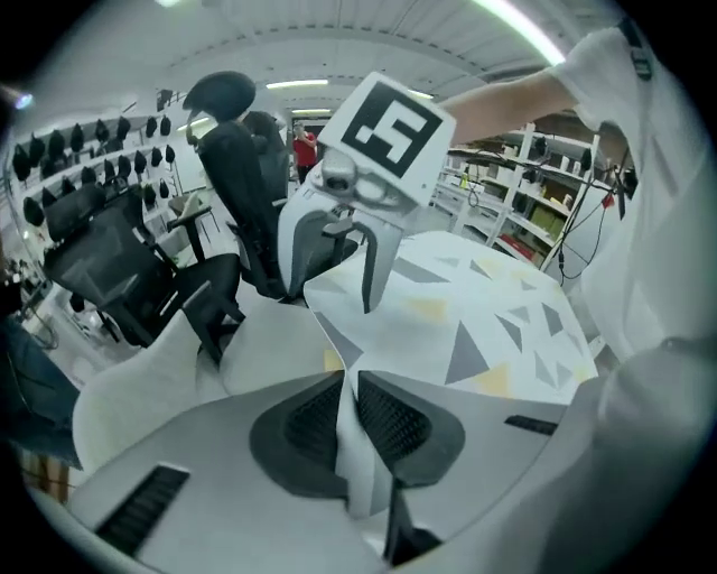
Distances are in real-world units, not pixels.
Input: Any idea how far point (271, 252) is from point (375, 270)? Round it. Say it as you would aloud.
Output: fifty-eight centimetres
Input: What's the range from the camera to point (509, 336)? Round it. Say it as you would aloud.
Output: twenty-one centimetres
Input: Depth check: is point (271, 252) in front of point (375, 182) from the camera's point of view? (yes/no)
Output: no
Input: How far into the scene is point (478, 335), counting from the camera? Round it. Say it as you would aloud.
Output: twenty-one centimetres
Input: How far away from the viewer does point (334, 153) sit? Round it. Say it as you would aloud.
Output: ten centimetres
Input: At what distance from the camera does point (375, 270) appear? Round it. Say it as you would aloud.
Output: sixteen centimetres
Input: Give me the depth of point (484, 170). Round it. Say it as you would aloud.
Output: two hundred thirty-one centimetres
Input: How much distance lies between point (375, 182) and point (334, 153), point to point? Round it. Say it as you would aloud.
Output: four centimetres
